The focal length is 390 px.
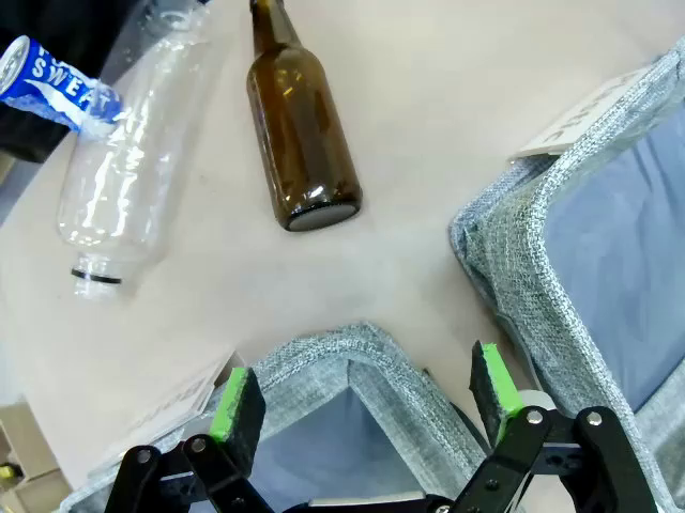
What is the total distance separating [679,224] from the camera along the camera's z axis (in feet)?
0.701

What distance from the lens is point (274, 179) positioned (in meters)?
0.227

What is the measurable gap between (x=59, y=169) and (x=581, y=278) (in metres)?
0.471

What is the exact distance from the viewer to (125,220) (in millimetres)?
232

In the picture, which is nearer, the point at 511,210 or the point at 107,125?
the point at 511,210

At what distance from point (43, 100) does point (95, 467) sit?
0.329 m

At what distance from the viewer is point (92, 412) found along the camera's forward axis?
28.3 centimetres

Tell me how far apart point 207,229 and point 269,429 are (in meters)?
0.152

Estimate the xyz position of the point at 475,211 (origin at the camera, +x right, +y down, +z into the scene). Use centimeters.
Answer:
(8.7, -3.4, 24.3)

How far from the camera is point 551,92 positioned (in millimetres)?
244

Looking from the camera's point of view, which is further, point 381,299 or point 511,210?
point 381,299

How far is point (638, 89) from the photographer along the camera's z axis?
124 mm

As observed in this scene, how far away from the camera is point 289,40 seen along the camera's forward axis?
241 mm

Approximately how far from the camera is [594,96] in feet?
0.767

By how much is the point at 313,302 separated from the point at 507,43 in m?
0.249

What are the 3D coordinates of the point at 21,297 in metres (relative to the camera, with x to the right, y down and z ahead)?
(-0.342, 0.038, 0.312)

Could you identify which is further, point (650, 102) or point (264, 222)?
point (264, 222)

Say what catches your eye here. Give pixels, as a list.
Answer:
- Plastic basket (546, 235)
- large clear bottle (111, 187)
- Bottle basket (354, 358)
